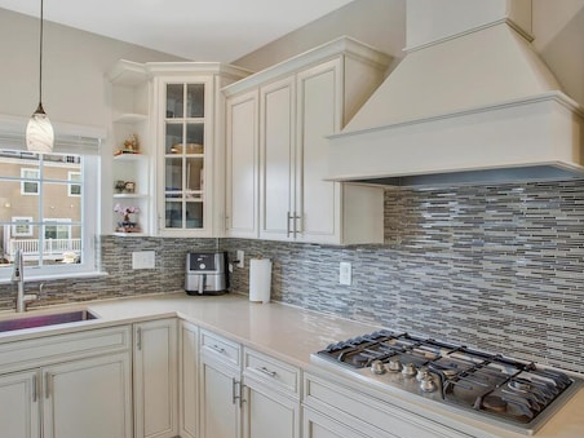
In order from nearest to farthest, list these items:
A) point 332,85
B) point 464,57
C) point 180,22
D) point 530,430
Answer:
1. point 530,430
2. point 464,57
3. point 332,85
4. point 180,22

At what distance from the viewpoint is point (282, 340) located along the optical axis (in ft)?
6.60

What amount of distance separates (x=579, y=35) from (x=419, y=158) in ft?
2.42

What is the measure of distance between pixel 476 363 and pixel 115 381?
1.92 metres

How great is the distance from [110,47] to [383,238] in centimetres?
226

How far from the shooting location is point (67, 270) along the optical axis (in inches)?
117

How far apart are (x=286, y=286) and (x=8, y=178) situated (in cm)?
180

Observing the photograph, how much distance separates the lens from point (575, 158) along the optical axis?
1.21m

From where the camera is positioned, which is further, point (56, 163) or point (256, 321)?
point (56, 163)

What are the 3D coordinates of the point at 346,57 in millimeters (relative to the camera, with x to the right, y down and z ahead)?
(267, -777, 2005)

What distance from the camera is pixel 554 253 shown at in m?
1.49

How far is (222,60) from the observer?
3.32 metres

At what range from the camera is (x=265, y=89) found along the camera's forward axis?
2.49 meters

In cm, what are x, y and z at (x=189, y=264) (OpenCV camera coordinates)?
(-72, 32, 317)

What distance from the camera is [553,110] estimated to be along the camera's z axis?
113 centimetres

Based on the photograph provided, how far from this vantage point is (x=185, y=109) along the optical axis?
2.90 m

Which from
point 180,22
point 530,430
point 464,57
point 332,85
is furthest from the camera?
point 180,22

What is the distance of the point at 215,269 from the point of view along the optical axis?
10.3 ft

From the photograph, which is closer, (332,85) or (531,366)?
(531,366)

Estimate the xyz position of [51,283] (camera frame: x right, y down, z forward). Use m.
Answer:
(-1.46, 0.39, 2.83)

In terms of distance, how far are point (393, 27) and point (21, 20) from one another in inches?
86.6

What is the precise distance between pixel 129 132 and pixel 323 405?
2.33 metres

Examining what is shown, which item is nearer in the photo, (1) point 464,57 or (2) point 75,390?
(1) point 464,57
